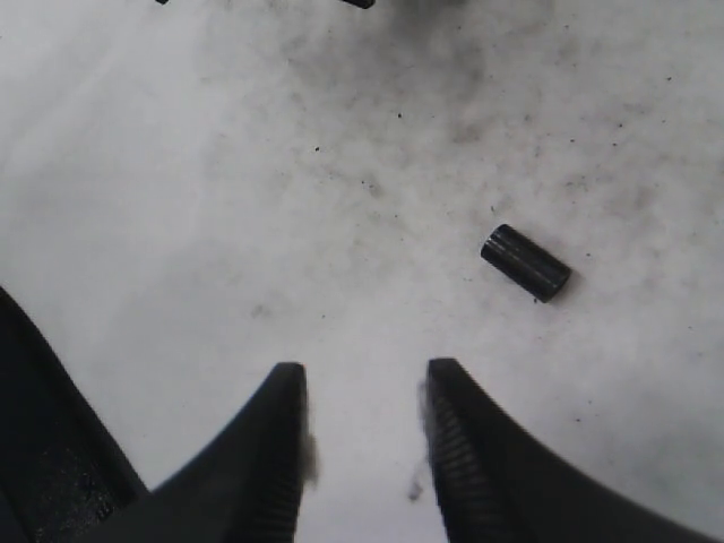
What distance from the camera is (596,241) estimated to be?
231mm

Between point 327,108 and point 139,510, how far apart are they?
0.246 metres

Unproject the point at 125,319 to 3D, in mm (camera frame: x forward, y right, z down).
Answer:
(328, -141, 43)

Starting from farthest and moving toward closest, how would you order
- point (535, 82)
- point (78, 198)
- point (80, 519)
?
point (78, 198), point (80, 519), point (535, 82)

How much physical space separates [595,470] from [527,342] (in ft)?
0.180

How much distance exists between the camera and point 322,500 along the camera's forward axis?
0.265m

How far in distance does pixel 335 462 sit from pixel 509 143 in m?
0.169

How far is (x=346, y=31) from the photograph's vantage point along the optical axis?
0.953 ft

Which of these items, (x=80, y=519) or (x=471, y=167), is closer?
(x=471, y=167)

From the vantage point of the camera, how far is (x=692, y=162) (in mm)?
220

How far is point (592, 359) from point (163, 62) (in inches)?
11.36

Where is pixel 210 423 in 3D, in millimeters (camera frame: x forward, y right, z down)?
(296, -82, 93)

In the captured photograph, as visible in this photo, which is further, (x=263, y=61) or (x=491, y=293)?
(x=263, y=61)

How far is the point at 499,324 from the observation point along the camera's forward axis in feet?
0.795

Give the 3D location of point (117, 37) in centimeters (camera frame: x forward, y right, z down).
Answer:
(35.7, -15.8, -13.3)

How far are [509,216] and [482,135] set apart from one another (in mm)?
40

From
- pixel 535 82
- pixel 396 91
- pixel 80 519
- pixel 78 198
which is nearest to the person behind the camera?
pixel 535 82

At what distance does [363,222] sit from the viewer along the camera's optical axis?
10.79 inches

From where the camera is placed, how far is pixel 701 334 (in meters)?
0.212

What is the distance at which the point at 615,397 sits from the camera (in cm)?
22.1

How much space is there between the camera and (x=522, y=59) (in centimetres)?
25.2

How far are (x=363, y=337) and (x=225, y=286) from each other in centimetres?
8.6

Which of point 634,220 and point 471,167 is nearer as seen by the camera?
point 634,220
